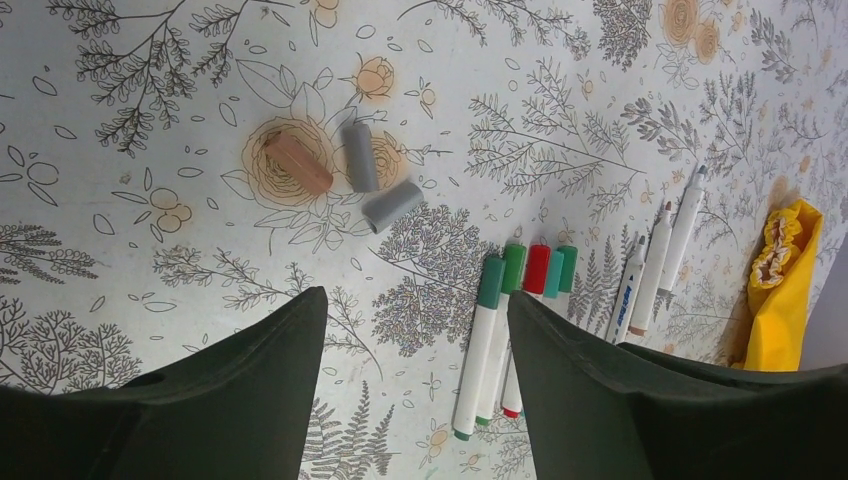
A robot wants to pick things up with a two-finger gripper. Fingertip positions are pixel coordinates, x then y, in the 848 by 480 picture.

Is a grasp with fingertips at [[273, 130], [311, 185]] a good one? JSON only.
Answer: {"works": false, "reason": "finger_hits_object"}

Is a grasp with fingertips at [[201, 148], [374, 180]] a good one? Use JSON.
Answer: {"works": false, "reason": "blocked"}

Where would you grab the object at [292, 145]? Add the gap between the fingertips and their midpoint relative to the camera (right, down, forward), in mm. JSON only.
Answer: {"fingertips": [[271, 192], [324, 135]], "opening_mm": 34, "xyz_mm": [-56, -35, 188]}

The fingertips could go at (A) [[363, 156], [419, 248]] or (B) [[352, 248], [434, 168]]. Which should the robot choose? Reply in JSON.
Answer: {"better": "B", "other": "blocked"}

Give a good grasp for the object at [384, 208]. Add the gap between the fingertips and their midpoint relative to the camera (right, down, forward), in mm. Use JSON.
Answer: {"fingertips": [[348, 246], [434, 167]], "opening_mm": 61, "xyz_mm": [-17, -20, 217]}

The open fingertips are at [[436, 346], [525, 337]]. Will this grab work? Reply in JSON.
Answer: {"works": true}

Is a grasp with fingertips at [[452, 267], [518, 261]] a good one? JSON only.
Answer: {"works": false, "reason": "off_balance"}

